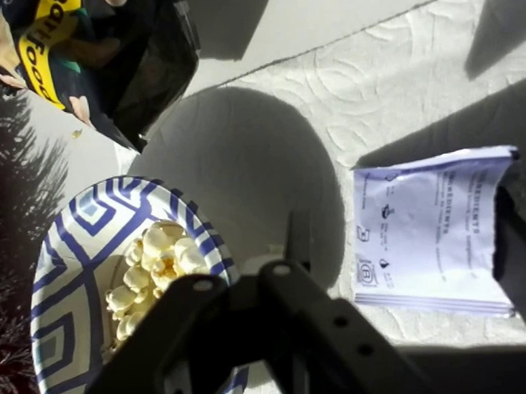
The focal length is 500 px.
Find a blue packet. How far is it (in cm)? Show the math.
Position in the image: (429, 237)
Endpoints: (353, 228), (494, 231)
Size in the image = √((494 - 353)² + (231 - 228)²) = 141 px
Real size ≈ 5.2 cm
Distance = focal length × real size / size in the image = 500 × 5.2 / 141 = 18.4 cm
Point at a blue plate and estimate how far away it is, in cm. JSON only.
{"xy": [70, 271], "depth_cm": 28.8}
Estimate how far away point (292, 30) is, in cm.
26.1
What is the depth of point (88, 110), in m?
0.25
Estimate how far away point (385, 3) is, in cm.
23.4
